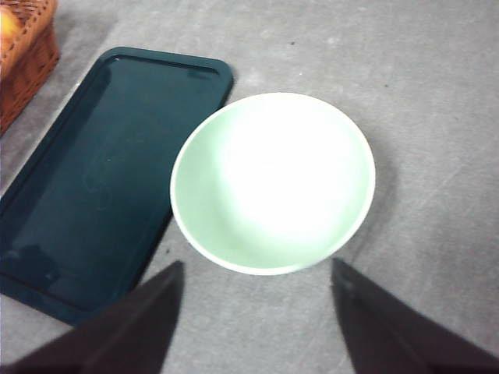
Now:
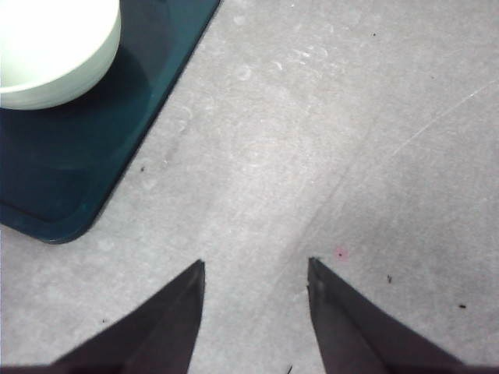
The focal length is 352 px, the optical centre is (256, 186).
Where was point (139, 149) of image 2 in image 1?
[166, 233]
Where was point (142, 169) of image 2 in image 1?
[167, 251]
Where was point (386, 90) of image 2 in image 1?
[405, 140]
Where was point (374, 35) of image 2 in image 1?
[386, 86]
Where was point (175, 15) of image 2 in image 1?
[193, 105]
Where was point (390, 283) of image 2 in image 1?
hidden
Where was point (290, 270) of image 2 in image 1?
[315, 348]
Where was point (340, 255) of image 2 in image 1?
hidden
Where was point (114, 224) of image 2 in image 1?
hidden
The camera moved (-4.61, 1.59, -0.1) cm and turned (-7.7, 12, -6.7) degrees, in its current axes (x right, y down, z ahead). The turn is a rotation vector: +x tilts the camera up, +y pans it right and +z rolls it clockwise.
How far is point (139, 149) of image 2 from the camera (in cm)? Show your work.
Same point in image 1: (166, 233)
Lens distortion: small
With the camera's turn undone = (166, 233) rotated by (7.7, -12, 6.7) degrees = (80, 171)
Parallax in x = 80 - 139 = -59 px
Pixels from centre = 80 - 256 = -176 px
Depth = (focal length × move right - pixels from centre × move ahead) / parallax = (352 × (-4.61) - (-176) × (-0.1)) / (-59) = (-1622.72 - 17.6) / (-59) = -1640.32 / (-59) = 27.8 cm
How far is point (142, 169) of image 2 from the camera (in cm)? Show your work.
Same point in image 1: (167, 251)
Lens distortion: small
With the camera's turn undone = (167, 251) rotated by (7.7, -12, 6.7) degrees = (80, 190)
Parallax in x = 80 - 142 = -62 px
Pixels from centre = 80 - 256 = -176 px
Depth = (focal length × move right - pixels from centre × move ahead) / parallax = (352 × (-4.61) - (-176) × (-0.1)) / (-62) = (-1622.72 - 17.6) / (-62) = -1640.32 / (-62) = 26.5 cm
